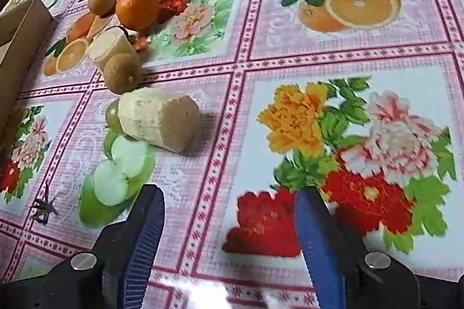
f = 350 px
In a copy of this image mirrored left-to-right, is the brown fruit located at (x=122, y=74) to the right or left of the orange located at (x=360, y=4)?
=> Right.
Is the left half of the image free of the orange located at (x=360, y=4)?
=> Yes.
Is the claim 'the brown fruit located at (x=122, y=74) is not on the left side of the photo' correct?
=> No.
Which of the brown fruit located at (x=122, y=74) or the orange located at (x=360, y=4) survives longer if the picture is cropped downward from its top?
=> The brown fruit.
